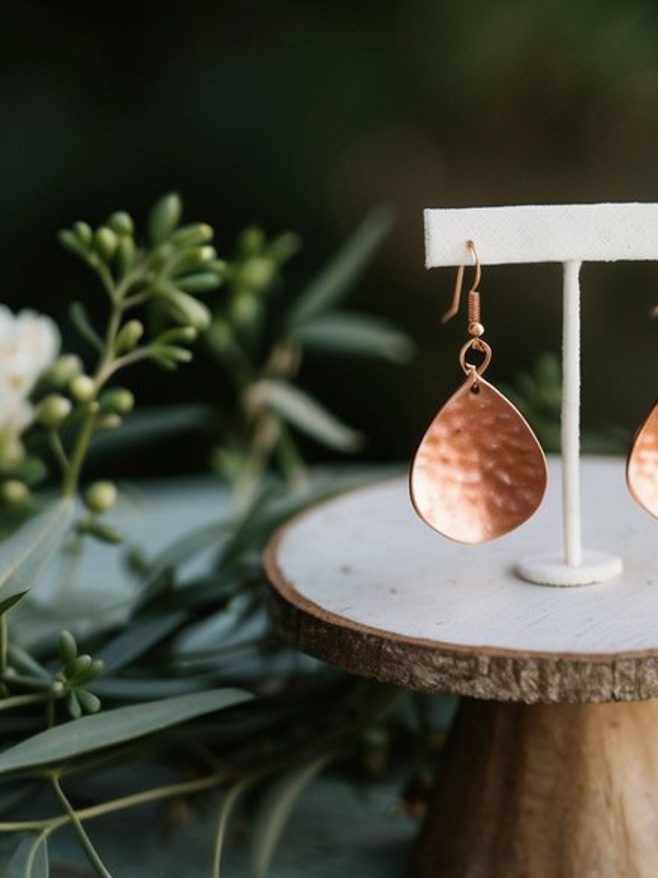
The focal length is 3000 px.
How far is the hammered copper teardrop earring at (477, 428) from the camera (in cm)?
54.1
